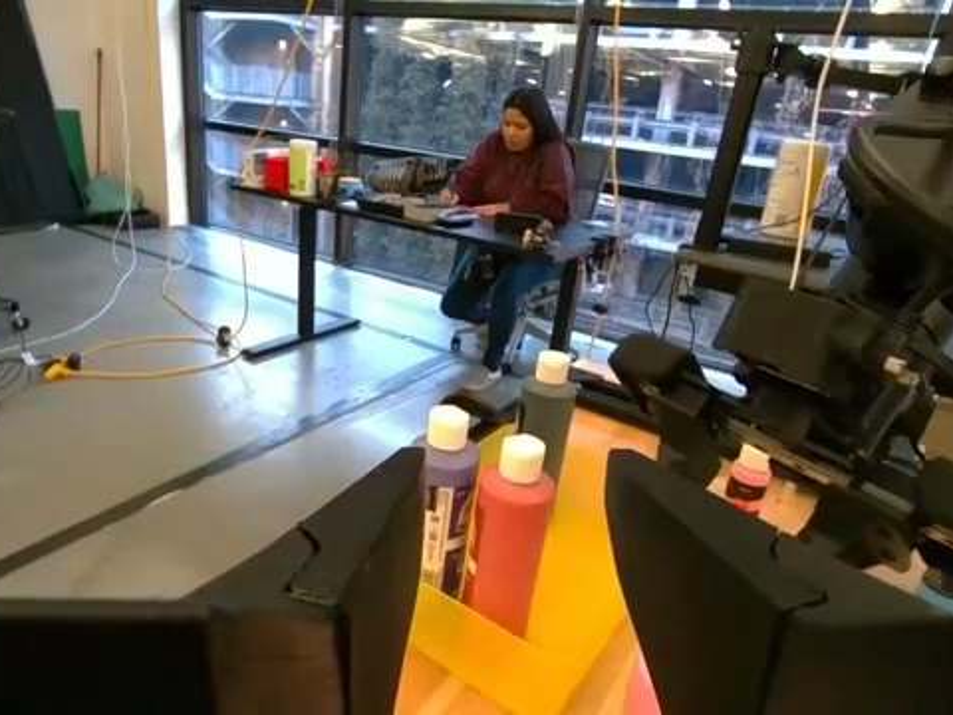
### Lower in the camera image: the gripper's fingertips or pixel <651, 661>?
Pixel <651, 661>.

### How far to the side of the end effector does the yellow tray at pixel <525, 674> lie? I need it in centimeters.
Right: 3.3 centimeters.

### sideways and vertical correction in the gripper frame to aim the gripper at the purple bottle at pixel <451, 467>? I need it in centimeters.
Left: 1.3 centimeters, down: 15.6 centimeters.

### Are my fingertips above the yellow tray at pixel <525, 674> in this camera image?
Yes.

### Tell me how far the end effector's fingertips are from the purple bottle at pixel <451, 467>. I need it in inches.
Approximately 12.7 inches.

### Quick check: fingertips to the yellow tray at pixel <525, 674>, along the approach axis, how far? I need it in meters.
Approximately 0.211 meters.

